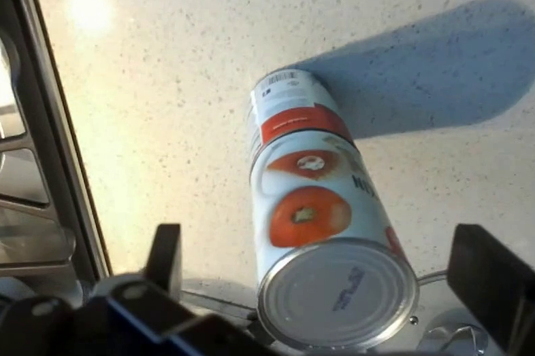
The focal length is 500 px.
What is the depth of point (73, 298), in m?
0.568
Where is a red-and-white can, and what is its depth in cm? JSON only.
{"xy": [338, 285], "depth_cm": 23.0}
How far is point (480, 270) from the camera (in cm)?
14.0
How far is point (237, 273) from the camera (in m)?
0.518
